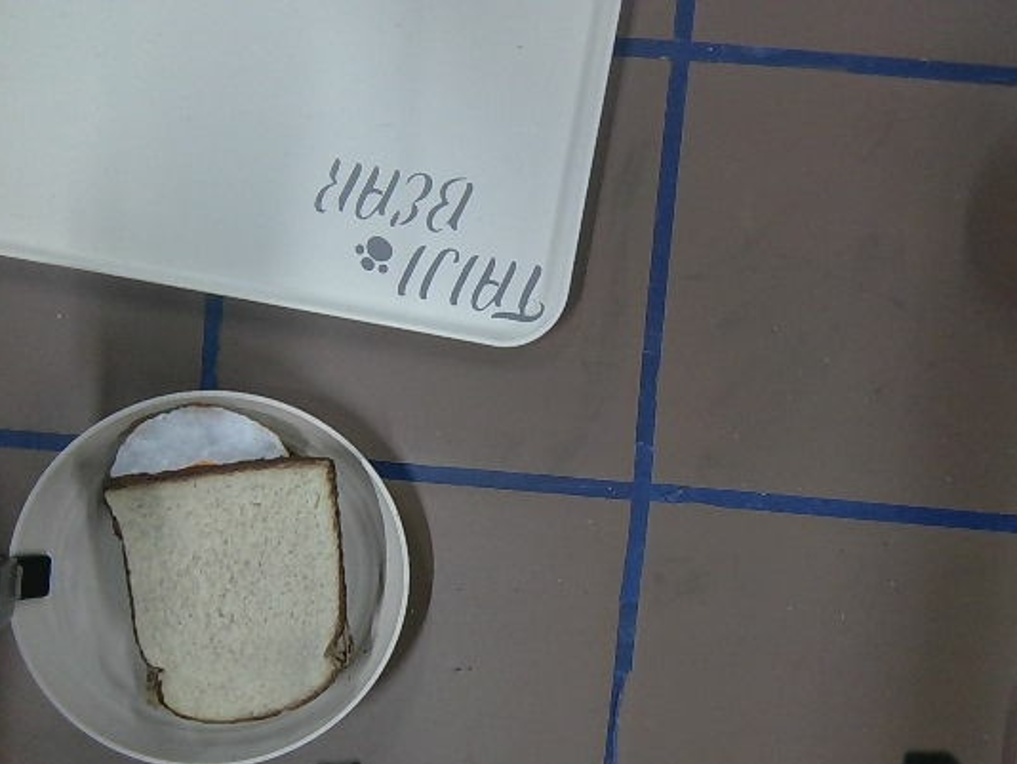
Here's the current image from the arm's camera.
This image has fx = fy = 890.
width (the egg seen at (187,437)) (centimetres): 3.1
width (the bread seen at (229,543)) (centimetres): 11.5
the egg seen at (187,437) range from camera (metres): 0.482
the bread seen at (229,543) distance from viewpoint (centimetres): 47.9
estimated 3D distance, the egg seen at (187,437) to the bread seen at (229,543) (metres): 0.063
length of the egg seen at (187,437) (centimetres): 7.7
